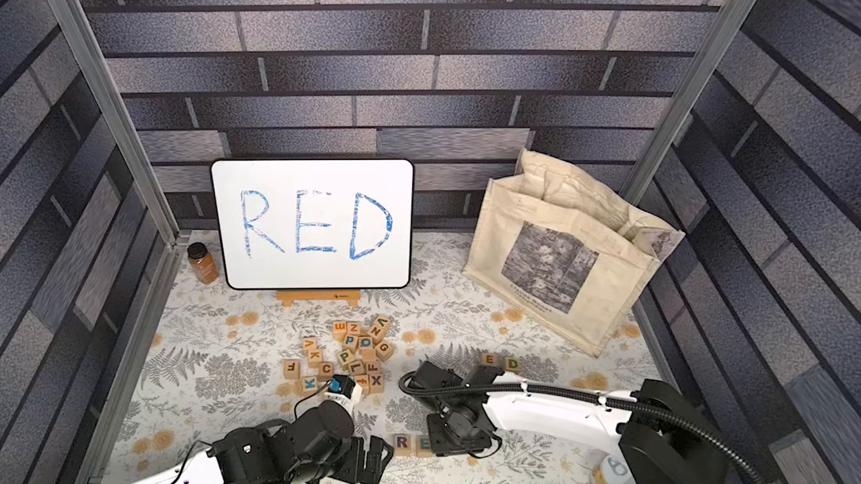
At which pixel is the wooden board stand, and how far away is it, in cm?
(353, 297), 105.8 cm
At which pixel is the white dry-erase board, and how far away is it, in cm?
(287, 223), 98.4 cm
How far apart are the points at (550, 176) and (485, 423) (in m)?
0.59
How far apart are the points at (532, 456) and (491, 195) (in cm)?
51.4
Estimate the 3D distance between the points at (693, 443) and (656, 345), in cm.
68.3
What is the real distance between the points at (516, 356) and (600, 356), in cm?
18.1
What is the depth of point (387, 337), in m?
1.03
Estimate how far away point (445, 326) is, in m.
1.05
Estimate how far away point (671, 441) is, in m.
0.50
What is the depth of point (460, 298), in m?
1.10
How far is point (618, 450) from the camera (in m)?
0.46
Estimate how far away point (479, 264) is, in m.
1.10
